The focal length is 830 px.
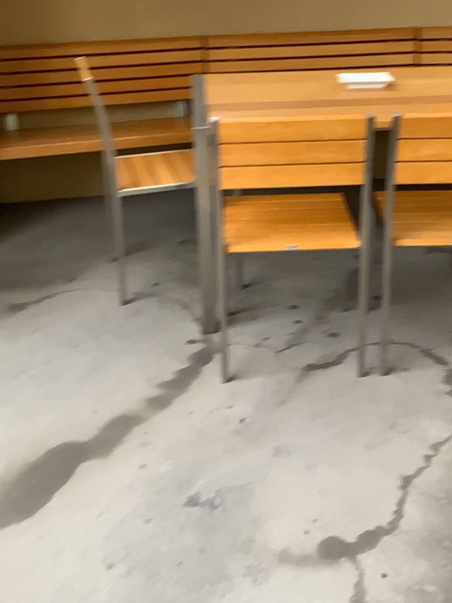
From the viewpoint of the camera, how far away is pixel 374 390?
255cm

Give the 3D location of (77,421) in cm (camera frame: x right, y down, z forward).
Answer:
(-43, 34, 246)

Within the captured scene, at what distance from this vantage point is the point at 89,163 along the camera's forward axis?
4062 mm

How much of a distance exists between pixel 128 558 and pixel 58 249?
6.43 feet

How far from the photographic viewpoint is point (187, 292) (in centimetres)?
323

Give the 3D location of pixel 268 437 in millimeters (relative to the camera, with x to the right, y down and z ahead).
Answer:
(121, 375, 2355)

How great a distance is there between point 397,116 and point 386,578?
117 cm

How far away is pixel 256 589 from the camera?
1.86m

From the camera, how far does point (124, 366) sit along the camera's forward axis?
2.74m

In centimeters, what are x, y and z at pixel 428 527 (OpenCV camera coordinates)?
(48, 53, 200)

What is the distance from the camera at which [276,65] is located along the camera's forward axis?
394cm

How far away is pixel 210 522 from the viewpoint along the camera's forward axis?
2050 millimetres

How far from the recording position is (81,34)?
3935 millimetres

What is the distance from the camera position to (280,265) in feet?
10.7

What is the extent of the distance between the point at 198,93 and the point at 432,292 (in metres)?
1.27
